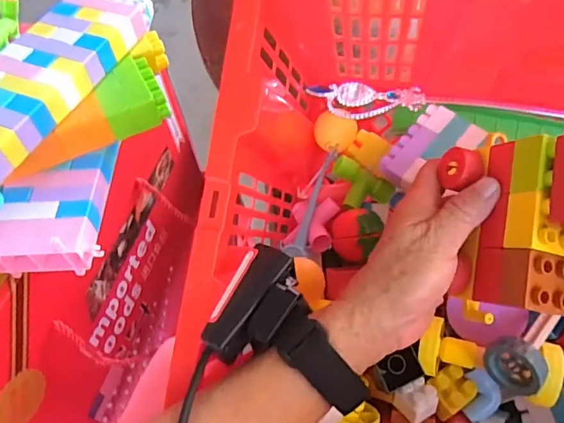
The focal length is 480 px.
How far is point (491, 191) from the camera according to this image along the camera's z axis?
0.913ft

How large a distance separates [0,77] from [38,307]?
173 mm

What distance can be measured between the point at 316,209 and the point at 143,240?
0.635 feet

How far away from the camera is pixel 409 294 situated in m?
0.267

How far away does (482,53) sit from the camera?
0.359 metres

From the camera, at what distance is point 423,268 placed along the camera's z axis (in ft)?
0.876

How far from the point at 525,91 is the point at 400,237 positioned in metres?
0.208

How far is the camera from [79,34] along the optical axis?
37.0 centimetres

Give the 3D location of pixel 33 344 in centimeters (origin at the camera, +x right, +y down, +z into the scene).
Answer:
(-19.4, 10.4, 37.5)

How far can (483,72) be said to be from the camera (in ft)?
1.251

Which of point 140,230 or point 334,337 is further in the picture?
point 140,230

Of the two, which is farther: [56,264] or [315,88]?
[315,88]

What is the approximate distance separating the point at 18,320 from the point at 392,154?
31.4cm

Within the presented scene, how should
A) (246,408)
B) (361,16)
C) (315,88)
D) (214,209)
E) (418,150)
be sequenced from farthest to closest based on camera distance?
1. (315,88)
2. (418,150)
3. (361,16)
4. (214,209)
5. (246,408)

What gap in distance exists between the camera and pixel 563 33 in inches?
12.70

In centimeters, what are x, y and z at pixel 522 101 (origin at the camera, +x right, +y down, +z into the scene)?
(20.1, -9.2, 40.2)

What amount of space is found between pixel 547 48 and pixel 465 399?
10.25 inches

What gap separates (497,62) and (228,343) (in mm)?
286

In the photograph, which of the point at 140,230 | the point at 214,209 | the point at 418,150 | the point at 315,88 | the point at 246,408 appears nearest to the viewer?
the point at 246,408

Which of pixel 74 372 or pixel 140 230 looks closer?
pixel 74 372

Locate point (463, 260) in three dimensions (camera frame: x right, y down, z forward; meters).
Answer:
(0.110, 0.030, 0.290)

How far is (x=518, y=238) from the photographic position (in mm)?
263

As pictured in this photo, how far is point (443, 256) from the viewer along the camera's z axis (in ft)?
0.888
